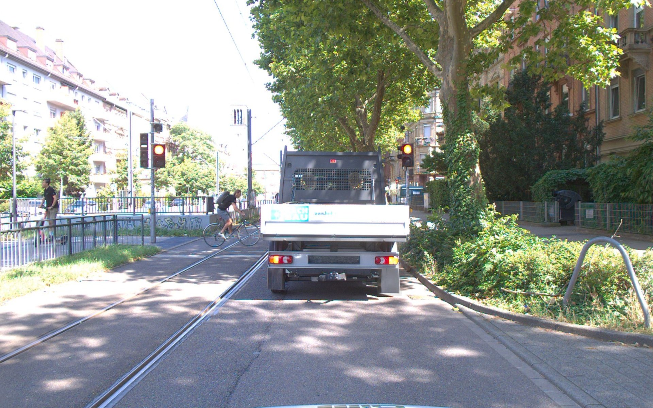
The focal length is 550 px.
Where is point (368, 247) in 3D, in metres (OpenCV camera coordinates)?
(0.57, 0.68, 8.48)

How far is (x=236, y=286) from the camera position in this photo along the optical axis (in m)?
9.67

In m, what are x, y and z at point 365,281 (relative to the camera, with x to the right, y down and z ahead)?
(0.60, 1.38, 9.81)

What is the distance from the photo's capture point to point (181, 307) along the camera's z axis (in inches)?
300

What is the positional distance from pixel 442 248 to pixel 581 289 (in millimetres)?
4194

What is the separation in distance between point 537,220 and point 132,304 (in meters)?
20.2

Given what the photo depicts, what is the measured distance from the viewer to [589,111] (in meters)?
30.8

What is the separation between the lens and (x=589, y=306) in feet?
21.3

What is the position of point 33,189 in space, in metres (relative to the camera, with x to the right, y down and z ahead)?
(-27.27, -0.96, 50.27)

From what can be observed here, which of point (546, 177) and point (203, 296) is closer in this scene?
point (203, 296)

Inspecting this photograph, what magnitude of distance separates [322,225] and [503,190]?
74.2 feet

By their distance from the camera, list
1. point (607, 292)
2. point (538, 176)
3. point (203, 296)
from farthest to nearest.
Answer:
point (538, 176) → point (203, 296) → point (607, 292)

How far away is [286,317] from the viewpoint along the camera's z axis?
7649 mm

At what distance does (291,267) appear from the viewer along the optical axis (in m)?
8.08

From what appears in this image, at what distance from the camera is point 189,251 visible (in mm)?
15579

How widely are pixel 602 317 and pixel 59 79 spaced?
70536 millimetres

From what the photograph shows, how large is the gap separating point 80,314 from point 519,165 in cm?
2364

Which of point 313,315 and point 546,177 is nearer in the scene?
point 313,315

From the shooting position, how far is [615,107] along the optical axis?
29278mm

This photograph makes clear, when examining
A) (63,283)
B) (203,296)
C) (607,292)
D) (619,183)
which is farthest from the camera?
(619,183)

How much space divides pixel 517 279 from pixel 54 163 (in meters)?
46.3

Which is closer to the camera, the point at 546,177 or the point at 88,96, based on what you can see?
the point at 546,177

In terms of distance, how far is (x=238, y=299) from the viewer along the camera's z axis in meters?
8.18
